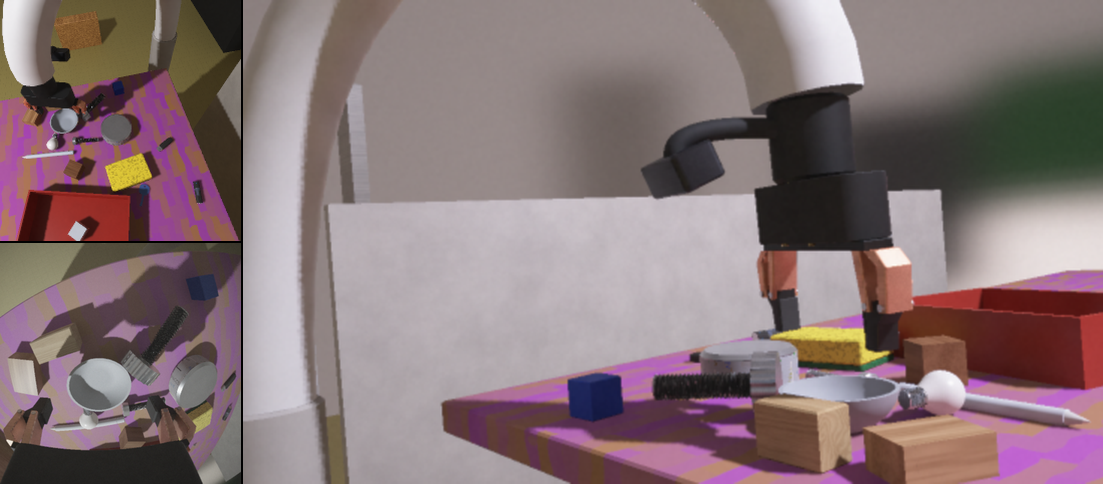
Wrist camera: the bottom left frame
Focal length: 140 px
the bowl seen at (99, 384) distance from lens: 19 centimeters.
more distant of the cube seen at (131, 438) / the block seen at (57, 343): The cube.
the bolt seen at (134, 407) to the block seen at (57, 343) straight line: 14 centimeters.
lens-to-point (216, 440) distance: 41 centimeters.
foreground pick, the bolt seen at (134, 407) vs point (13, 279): The bolt seen at (134, 407).
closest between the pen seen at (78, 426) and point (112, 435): The pen seen at (78, 426).
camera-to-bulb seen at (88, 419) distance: 19 centimeters.
